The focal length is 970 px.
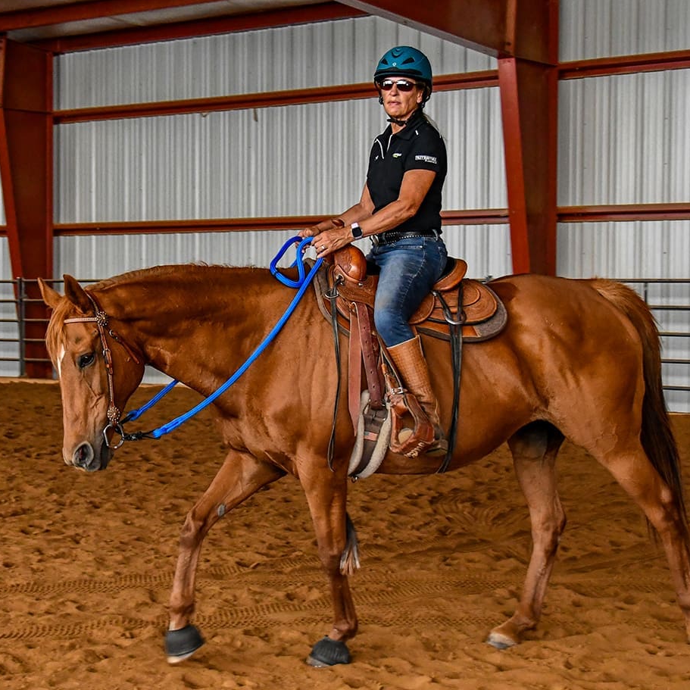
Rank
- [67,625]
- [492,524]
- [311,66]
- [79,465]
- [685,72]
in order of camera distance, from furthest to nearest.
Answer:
[311,66] > [685,72] > [492,524] > [67,625] > [79,465]

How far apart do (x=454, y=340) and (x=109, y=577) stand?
2.40 meters

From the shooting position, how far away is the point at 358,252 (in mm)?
4093

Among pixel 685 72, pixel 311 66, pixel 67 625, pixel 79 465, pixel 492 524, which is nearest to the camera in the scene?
pixel 79 465

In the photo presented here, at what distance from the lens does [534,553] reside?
14.7ft

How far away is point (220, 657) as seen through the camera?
13.2 feet

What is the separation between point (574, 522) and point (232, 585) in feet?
8.29

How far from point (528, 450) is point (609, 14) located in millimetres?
8034

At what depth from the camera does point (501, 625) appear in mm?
4254

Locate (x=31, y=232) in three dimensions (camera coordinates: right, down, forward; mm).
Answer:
(-4806, -1718, 14892)

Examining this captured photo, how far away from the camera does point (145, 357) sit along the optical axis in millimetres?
3936

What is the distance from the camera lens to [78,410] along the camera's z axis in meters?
3.67

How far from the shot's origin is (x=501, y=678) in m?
3.72

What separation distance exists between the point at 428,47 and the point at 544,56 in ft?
5.33

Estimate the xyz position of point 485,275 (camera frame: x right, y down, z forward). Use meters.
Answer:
(1.73, -0.86, 11.93)

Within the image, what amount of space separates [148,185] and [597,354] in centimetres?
1110

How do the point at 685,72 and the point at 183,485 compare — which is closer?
the point at 183,485

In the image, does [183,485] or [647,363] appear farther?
[183,485]

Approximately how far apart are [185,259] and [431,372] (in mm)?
10364

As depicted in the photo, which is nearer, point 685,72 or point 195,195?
point 685,72

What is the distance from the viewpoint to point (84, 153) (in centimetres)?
1496

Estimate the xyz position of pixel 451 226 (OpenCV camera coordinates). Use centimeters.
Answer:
(136, -151, 1229)

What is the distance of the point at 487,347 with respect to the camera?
428 centimetres
